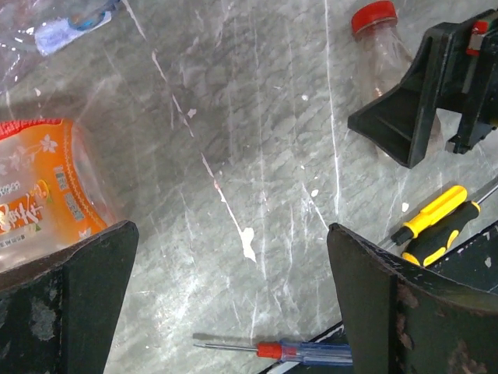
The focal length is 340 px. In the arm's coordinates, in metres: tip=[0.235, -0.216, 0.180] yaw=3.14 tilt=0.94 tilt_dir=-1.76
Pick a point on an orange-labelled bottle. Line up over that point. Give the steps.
Orange-labelled bottle: pixel (1, 210)
Going straight down, the gripper lands at: (194, 212)
Error right in the picture ≈ -0.140 m
Error up in the picture ≈ 0.003 m
Picture right, in the arm's axes = (cos(yaw), sin(yaw)) = (cos(3.14), sin(3.14)) = (-1.000, 0.002)
Picture up, in the arm's axes = (-sin(yaw), cos(yaw)) = (-0.002, -1.000)
Move = error right × picture right + error up × picture up = -0.140 × (-1.000, 0.002) + 0.003 × (-0.002, -1.000) = (0.140, -0.003) m
Target = tip + move = (0.235, -0.216) + (0.140, -0.003) = (0.375, -0.219) m
Distance to move = √(0.140² + (-0.003)²) = 0.140 m
Lined up to begin with (within 0.02 m)? 0.140 ≥ 0.02, so no
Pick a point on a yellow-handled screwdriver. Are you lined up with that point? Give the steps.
Yellow-handled screwdriver: pixel (433, 218)
Going straight down, the gripper lands at: (194, 212)
Error right in the picture ≈ 0.246 m
Error up in the picture ≈ -0.007 m
Picture right, in the arm's axes = (cos(yaw), sin(yaw)) = (cos(3.14), sin(3.14)) = (-1.000, 0.002)
Picture up, in the arm's axes = (-sin(yaw), cos(yaw)) = (-0.002, -1.000)
Move = error right × picture right + error up × picture up = 0.246 × (-1.000, 0.002) + (-0.007) × (-0.002, -1.000) = (-0.246, 0.007) m
Target = tip + move = (0.235, -0.216) + (-0.246, 0.007) = (-0.011, -0.209) m
Distance to move = √((-0.246)² + 0.007²) = 0.246 m
Lined up (within 0.02 m)? 0.246 ≥ 0.02, so no
